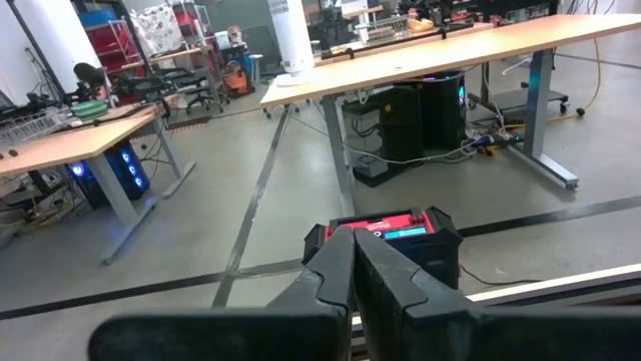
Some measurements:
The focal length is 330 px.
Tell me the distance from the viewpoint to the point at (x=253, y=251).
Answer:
1.77 m
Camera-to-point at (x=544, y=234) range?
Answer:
1.47 m
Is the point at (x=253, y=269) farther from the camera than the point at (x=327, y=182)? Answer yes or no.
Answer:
no
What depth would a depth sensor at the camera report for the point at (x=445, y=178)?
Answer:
2.04 m
